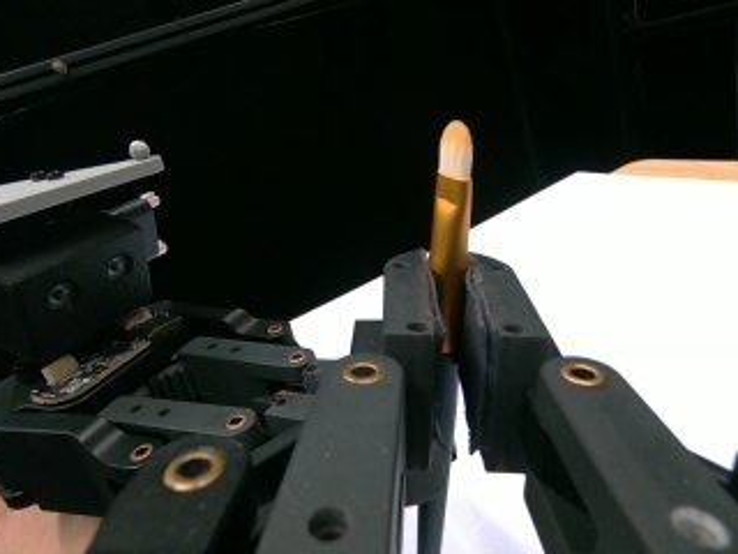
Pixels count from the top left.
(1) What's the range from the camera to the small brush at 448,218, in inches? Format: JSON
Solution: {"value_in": 4}
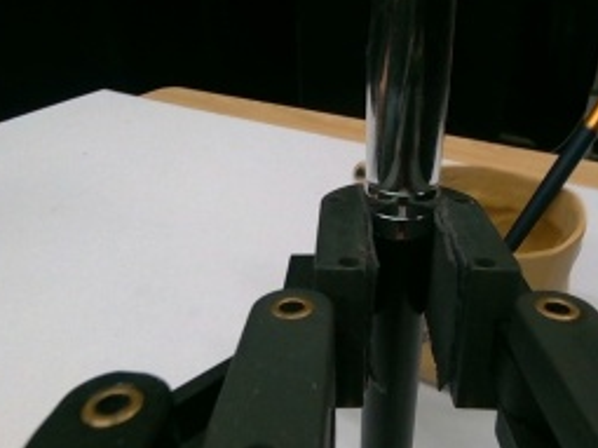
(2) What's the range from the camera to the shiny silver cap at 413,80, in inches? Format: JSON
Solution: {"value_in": 3}
